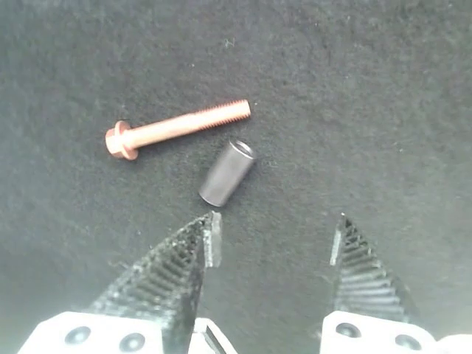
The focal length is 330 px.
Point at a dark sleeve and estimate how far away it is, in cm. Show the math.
Location: (227, 173)
Endpoints: (207, 203), (246, 144)
Span in pixels = sqrt((246 - 207)^2 + (203 - 144)^2) = 71 px
Real span ≈ 3.7 cm
Distance = focal length * real span / span in pixels = 330 * 3.7 / 71 = 17.2 cm
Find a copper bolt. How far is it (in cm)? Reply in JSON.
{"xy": [178, 127], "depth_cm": 16.7}
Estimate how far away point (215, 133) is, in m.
0.18
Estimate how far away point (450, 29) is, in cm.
15.3
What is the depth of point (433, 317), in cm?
21.2
